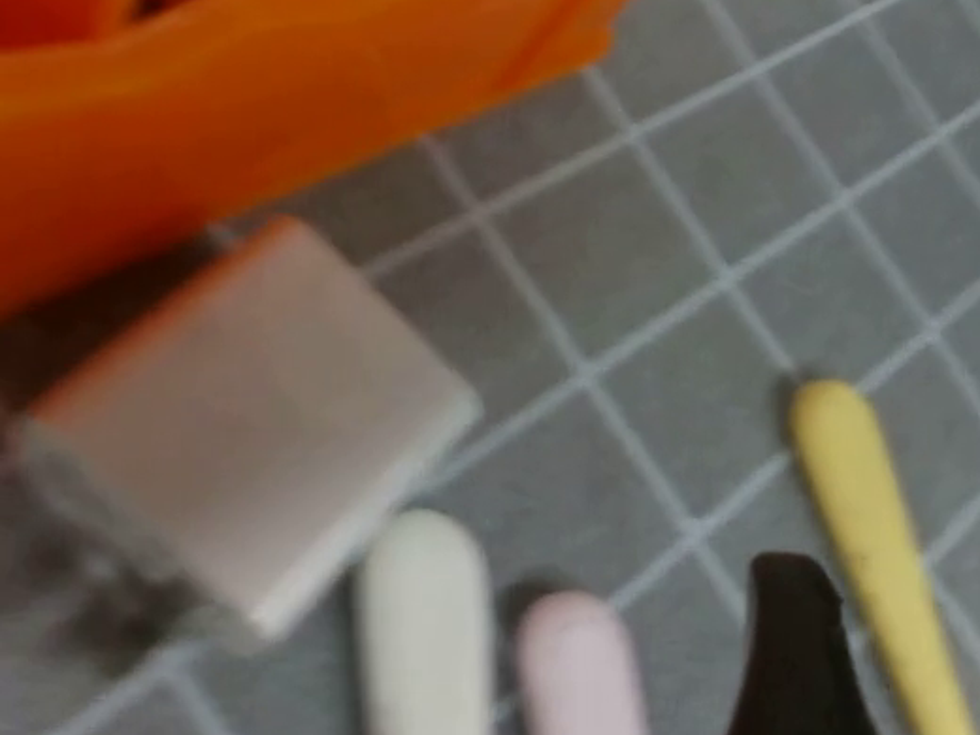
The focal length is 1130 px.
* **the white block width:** 5.7 cm
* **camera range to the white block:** 16.7 cm
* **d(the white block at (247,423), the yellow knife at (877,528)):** 16.7 cm
